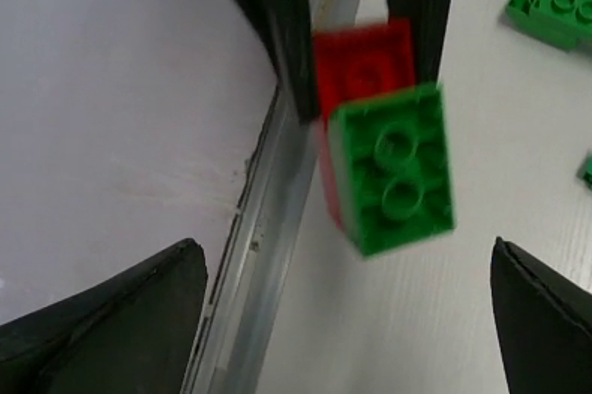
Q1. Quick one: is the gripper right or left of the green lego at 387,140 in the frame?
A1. Left.

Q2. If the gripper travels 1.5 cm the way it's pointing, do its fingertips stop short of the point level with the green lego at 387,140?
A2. Yes.

